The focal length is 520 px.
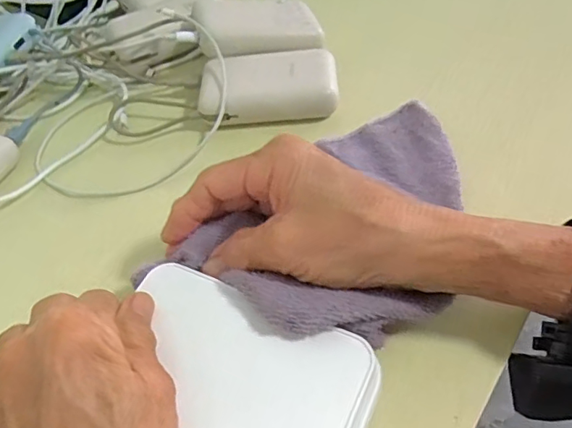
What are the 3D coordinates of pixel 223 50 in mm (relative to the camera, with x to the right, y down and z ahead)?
(-48, -126, 402)

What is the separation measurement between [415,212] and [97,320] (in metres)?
0.141

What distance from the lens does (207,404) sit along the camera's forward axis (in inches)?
8.80

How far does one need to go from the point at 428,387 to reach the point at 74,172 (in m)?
0.284

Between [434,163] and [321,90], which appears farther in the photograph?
[321,90]

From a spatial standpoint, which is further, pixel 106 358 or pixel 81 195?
pixel 81 195

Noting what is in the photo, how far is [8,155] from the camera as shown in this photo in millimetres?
381

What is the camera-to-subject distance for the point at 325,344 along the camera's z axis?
239mm

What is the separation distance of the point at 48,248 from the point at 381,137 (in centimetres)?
23.8

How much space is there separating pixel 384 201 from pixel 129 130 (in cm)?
24.1

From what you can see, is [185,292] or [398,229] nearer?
[398,229]

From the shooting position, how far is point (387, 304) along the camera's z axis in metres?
0.245

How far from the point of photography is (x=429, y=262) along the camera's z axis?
0.749 feet

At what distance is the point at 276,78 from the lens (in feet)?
1.274

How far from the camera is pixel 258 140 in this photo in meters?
0.387

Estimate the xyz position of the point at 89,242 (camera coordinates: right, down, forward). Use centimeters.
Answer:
(-12.9, 1.9, 34.0)

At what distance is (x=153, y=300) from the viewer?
0.843ft

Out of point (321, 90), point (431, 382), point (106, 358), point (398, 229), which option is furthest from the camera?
point (321, 90)

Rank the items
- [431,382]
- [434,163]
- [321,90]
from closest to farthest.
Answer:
[431,382], [434,163], [321,90]

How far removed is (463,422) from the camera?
0.245m

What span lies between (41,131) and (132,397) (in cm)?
29.1

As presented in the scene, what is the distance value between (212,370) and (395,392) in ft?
0.299

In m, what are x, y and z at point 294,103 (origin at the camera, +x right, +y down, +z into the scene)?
(0.006, -0.081, 0.382)
